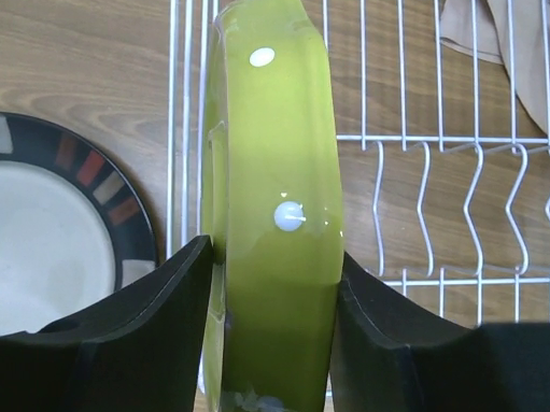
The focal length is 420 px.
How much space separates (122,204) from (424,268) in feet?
0.77

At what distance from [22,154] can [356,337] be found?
292 mm

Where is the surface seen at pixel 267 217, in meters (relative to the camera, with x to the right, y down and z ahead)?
(-0.002, 0.003, 0.100)

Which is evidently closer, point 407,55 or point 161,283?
point 161,283

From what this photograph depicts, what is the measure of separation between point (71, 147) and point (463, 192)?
0.986ft

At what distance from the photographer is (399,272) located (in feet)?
1.10

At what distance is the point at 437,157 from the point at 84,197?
0.27 meters

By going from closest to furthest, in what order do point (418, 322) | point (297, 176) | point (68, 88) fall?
point (418, 322), point (297, 176), point (68, 88)

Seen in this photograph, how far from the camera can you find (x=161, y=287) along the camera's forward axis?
100 mm

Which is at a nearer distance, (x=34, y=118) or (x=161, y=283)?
(x=161, y=283)

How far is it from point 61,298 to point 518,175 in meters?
0.37

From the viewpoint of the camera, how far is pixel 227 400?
4.33 inches

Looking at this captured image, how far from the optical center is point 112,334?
7.0cm

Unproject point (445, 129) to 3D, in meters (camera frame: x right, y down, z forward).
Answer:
(0.139, -0.063, 0.341)

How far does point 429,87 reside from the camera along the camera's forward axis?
340mm

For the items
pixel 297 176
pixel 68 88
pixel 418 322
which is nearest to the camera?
pixel 418 322

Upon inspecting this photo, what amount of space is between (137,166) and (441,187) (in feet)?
0.79

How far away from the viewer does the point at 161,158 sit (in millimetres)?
318

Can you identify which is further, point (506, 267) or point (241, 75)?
point (506, 267)

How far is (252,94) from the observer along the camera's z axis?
104 mm

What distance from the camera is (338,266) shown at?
10.2 centimetres

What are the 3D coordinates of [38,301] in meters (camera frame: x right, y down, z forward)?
(-0.166, 0.067, 0.299)

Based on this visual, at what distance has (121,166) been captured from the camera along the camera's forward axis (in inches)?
12.41
